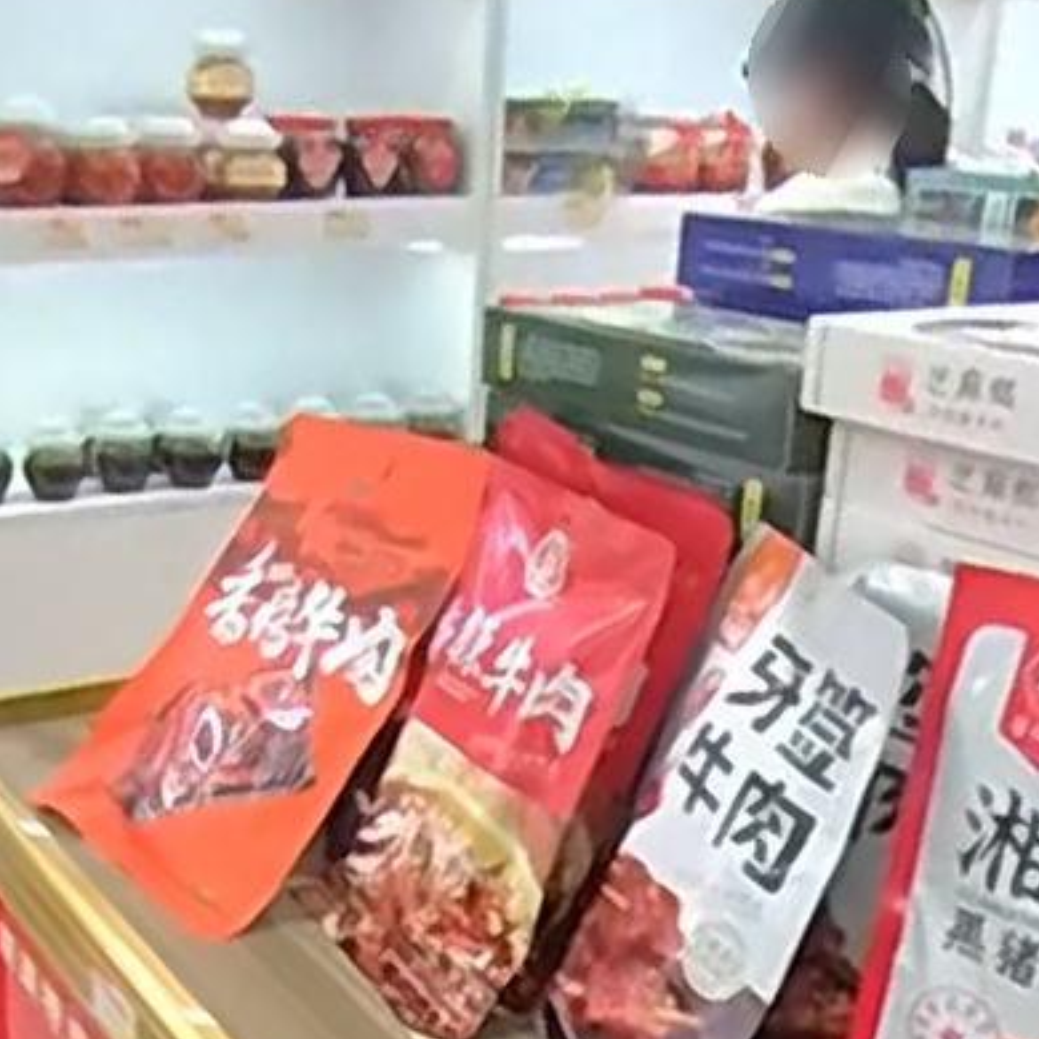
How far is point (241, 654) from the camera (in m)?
1.091
